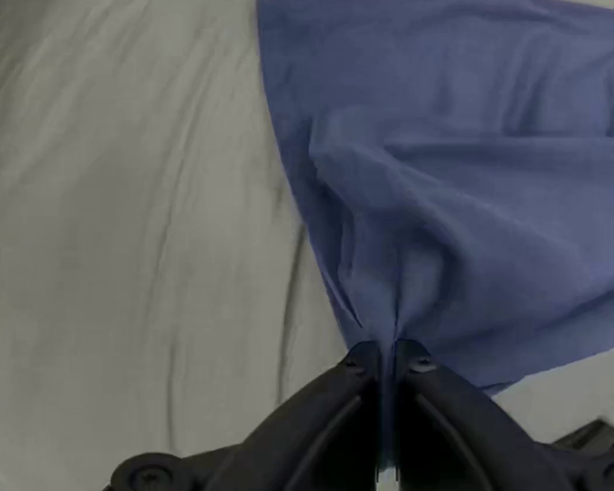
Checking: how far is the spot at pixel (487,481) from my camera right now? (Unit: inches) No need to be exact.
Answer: 2 inches
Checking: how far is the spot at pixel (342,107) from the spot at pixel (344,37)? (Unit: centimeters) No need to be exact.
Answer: 6 centimeters
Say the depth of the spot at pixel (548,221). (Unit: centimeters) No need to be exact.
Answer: 18 centimeters
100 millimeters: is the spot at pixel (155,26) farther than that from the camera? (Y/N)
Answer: Y
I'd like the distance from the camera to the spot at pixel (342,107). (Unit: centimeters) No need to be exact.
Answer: 20 centimeters
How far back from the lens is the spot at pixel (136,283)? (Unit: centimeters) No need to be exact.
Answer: 17 centimeters
